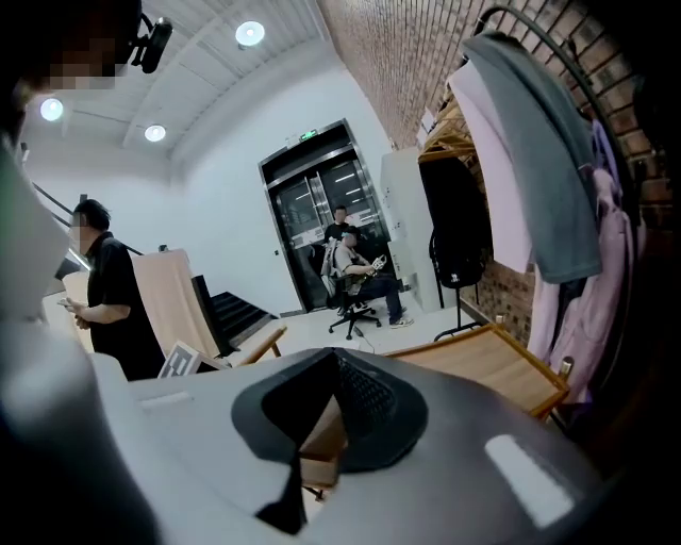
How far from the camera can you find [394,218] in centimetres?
212.2

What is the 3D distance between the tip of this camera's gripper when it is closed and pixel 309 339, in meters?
2.166

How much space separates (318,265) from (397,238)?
1297mm

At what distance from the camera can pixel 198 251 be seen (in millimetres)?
3333

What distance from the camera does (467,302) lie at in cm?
136.4

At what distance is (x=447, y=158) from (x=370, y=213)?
1.985 m

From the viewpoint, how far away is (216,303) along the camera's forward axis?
2.769 m

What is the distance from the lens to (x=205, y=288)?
203.2 centimetres

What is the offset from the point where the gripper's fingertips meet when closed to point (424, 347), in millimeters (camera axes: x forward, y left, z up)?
(285, -251, -168)

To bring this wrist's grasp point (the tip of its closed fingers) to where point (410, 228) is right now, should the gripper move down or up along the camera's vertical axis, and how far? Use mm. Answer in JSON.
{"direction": "up", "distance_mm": 486}

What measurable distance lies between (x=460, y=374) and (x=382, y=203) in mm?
2618

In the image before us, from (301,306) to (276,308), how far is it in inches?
23.94

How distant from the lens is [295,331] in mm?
2431

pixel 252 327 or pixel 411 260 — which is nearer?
pixel 411 260

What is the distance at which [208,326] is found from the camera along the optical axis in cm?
203.4

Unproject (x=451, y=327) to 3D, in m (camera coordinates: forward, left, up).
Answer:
(1.309, -1.109, -0.564)

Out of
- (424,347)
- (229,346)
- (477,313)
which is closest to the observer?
(424,347)

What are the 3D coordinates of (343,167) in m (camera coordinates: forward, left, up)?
(2.657, -0.115, 1.857)

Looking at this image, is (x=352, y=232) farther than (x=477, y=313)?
Yes

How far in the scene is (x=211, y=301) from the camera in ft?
6.795

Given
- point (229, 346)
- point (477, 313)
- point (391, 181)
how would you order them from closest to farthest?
point (477, 313) → point (391, 181) → point (229, 346)

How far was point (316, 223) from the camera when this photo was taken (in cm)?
293.7

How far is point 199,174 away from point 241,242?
2.350 m

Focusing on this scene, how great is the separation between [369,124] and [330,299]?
3.016 meters

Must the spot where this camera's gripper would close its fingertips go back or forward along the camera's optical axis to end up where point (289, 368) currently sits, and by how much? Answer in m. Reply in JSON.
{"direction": "back", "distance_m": 0.032}

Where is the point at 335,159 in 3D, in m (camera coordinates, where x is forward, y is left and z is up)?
(2.569, 0.020, 1.983)
